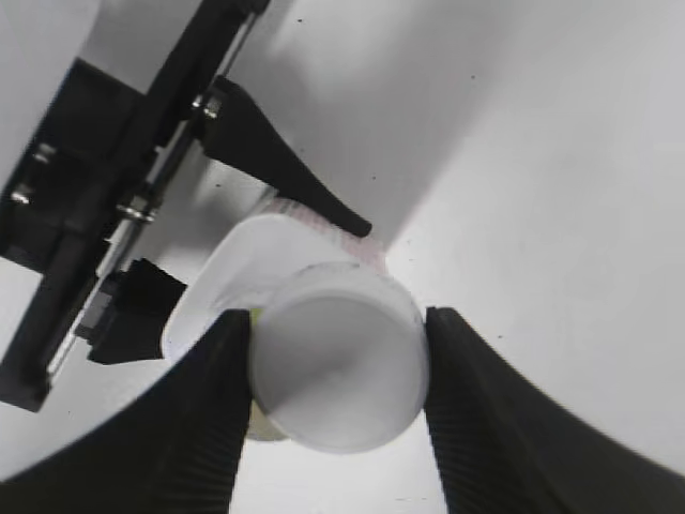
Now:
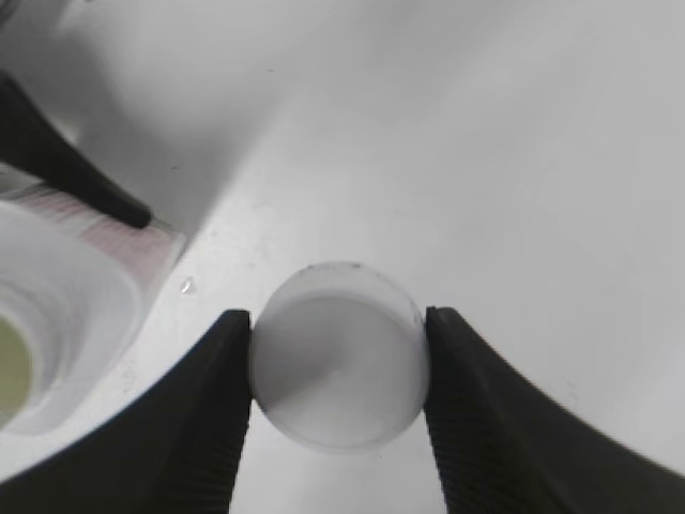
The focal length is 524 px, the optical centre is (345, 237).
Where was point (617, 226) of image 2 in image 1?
out of view
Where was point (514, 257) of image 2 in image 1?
out of view
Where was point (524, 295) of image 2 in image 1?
out of view
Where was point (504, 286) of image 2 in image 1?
out of view
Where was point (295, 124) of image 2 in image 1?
[497, 131]
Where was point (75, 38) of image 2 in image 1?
[291, 59]
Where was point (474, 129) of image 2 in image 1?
out of view
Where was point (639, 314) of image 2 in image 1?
out of view
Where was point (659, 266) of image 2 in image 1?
out of view
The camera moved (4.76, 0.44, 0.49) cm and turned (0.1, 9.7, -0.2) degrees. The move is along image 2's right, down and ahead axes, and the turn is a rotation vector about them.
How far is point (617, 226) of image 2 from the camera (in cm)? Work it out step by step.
Match in image 1: out of view, so can't triangulate
Depth by eye: about 25.5 cm
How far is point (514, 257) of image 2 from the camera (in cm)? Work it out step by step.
Match in image 1: out of view, so can't triangulate
Depth by eye: about 25.4 cm
